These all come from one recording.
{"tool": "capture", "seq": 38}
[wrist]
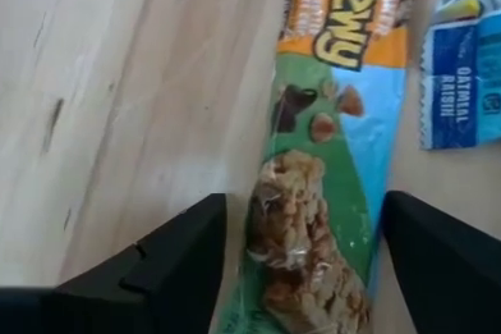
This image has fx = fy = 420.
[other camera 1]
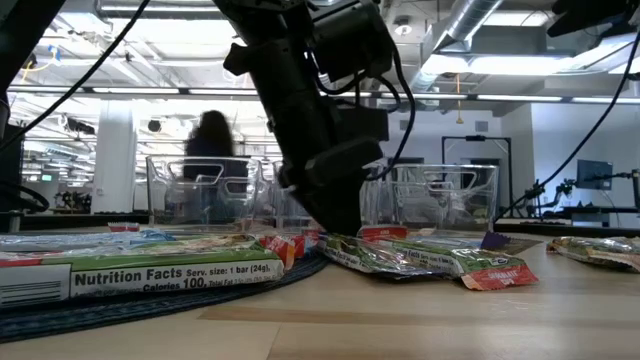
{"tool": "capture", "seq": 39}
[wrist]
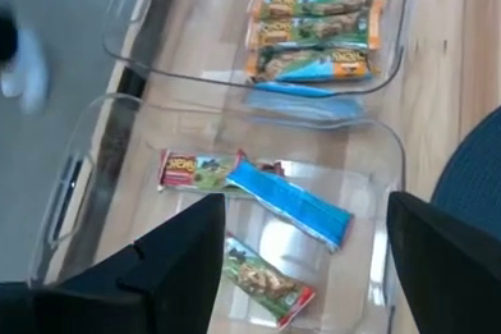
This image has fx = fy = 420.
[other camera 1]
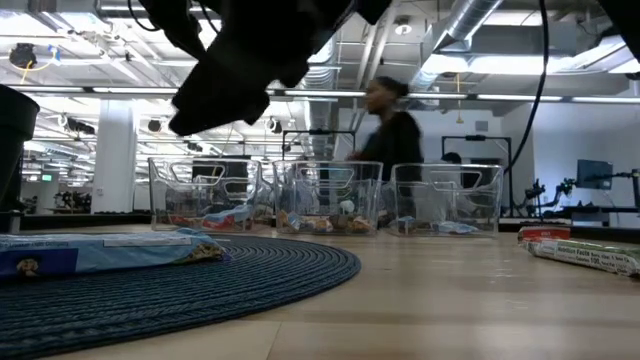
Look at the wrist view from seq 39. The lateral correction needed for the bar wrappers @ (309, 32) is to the right.
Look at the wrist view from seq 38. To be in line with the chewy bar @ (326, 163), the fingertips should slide 0.4 cm right.
